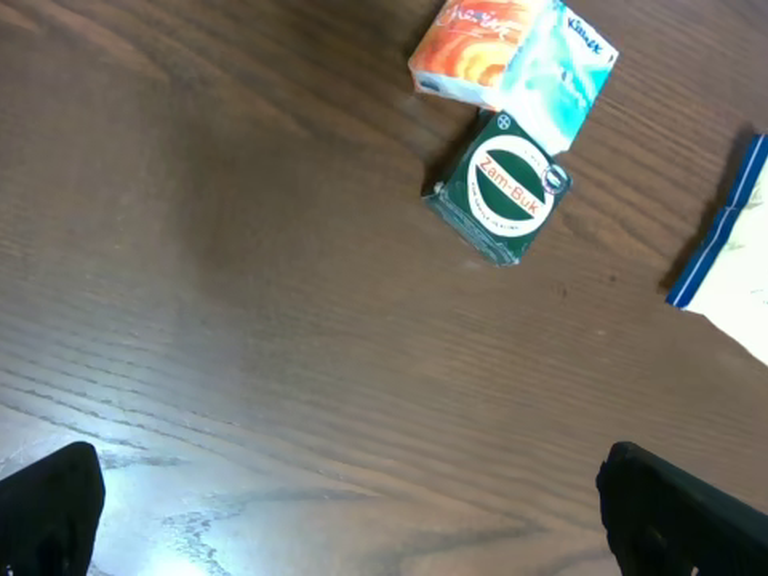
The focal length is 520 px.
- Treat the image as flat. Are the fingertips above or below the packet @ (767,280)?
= below
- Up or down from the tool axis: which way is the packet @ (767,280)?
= down
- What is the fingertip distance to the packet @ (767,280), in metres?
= 0.398
